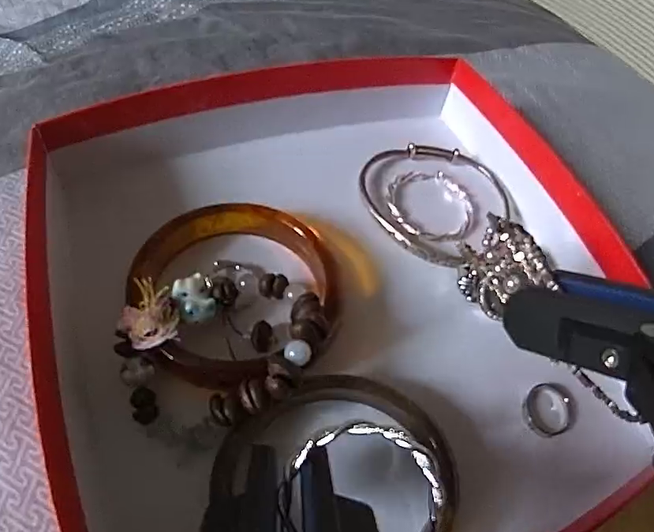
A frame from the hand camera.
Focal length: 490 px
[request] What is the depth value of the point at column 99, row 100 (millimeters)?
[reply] Maybe 241 millimeters.
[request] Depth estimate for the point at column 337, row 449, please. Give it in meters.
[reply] Estimated at 0.144 meters.
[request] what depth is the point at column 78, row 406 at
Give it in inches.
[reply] The point at column 78, row 406 sits about 5.1 inches away.
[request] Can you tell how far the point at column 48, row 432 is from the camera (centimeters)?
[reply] 10.2 centimeters from the camera.
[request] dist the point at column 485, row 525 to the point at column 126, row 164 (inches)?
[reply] About 7.9 inches.
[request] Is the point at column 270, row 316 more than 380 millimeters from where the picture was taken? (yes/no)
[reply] no
